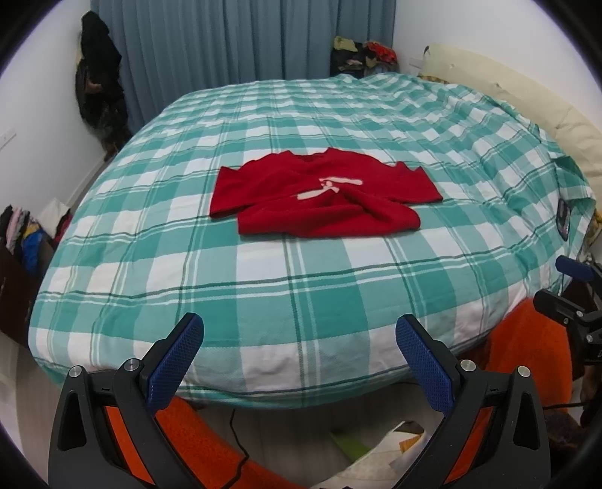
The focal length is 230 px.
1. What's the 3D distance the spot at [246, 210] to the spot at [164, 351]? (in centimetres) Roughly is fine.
Around 37cm
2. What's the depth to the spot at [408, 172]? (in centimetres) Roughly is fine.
Around 54cm
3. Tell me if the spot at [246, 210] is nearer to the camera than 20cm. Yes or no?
No
